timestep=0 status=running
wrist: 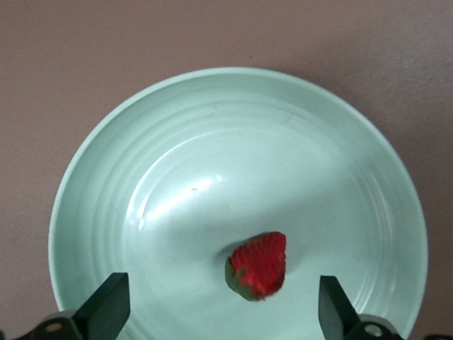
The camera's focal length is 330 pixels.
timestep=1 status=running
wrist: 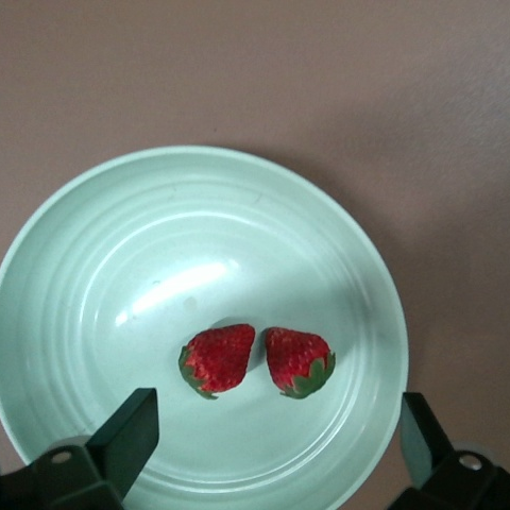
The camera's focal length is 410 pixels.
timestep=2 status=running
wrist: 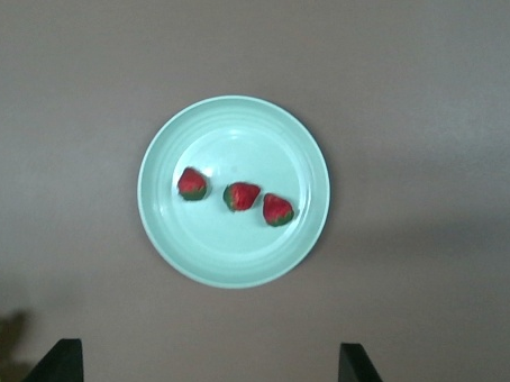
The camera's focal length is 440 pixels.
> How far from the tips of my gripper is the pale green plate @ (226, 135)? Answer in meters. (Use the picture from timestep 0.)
0.085 metres
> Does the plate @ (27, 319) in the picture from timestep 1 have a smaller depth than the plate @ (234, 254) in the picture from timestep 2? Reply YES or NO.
YES
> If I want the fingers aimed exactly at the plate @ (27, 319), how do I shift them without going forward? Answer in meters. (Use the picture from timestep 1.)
left: 0.128 metres, up: 0.029 metres
